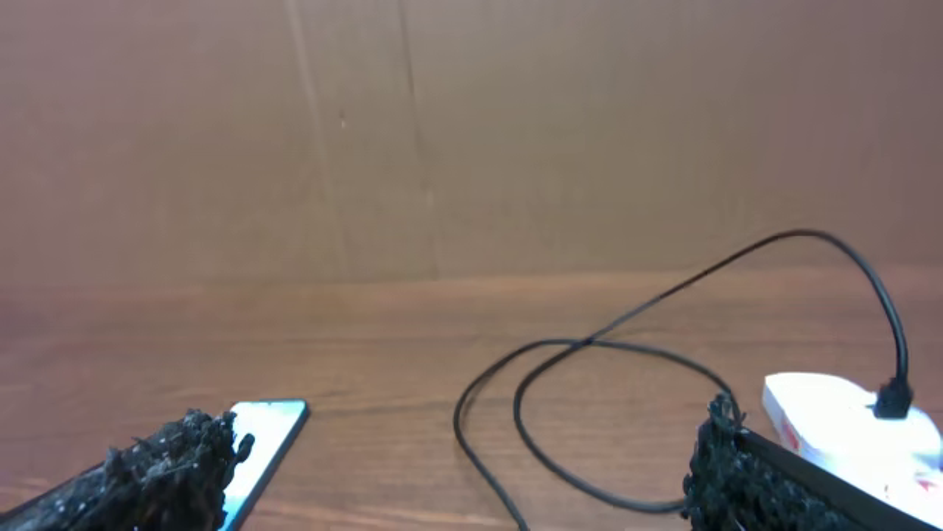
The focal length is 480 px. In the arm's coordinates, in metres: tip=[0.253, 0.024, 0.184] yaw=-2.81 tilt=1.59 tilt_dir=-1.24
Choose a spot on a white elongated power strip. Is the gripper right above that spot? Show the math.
White elongated power strip: pixel (847, 421)
Going straight down, the gripper lands: below the picture
Error right in the picture ≈ 0.201 m
Error up in the picture ≈ 0.137 m
Picture right, in the arm's axes = (cos(yaw), sin(yaw)) = (cos(-2.81), sin(-2.81)) = (-0.946, -0.326)
Picture up, in the arm's axes = (-sin(yaw), cos(yaw)) = (0.326, -0.946)
Move = error right × picture right + error up × picture up = 0.201 × (-0.946, -0.326) + 0.137 × (0.326, -0.946) = (-0.145, -0.195) m
New position = tip + move = (0.253, 0.024) + (-0.145, -0.195) = (0.108, -0.171) m
Length of the move = √((-0.145)² + (-0.195)²) = 0.243 m
Lined up (within 0.02 m)? 0.243 ≥ 0.02, so no
